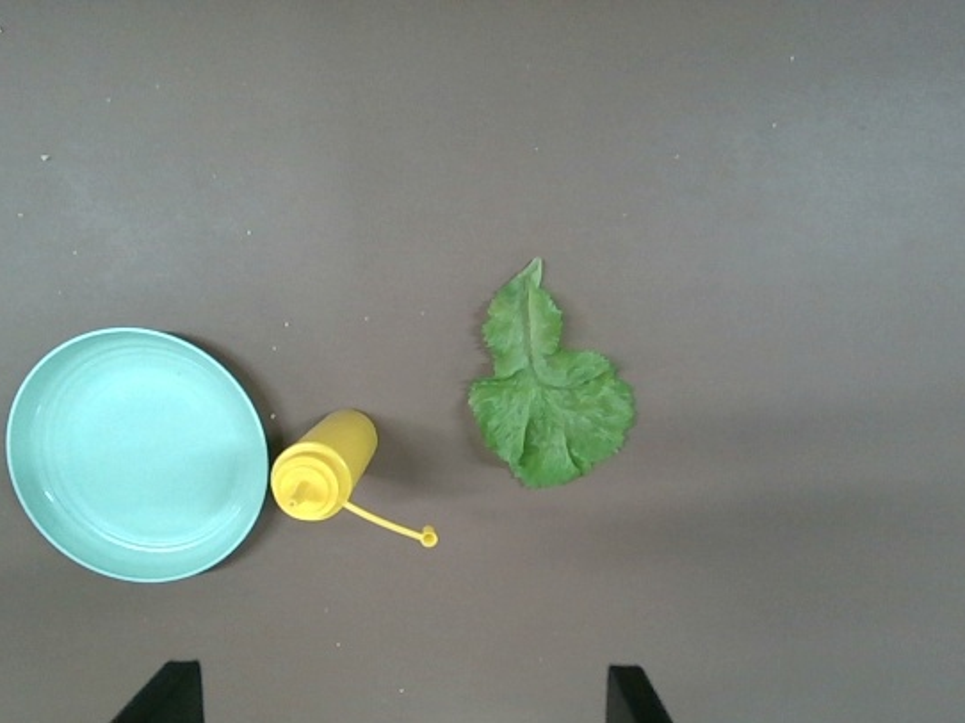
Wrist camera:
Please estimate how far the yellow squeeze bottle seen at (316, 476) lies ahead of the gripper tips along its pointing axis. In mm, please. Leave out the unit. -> 230
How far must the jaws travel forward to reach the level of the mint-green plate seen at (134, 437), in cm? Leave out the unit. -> 37.9
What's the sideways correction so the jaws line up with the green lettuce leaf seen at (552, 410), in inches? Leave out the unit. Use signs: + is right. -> 3.4
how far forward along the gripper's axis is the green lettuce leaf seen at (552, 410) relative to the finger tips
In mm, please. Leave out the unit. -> 370
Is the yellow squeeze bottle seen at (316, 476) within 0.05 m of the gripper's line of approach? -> no
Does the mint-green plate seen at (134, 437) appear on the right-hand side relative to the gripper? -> no
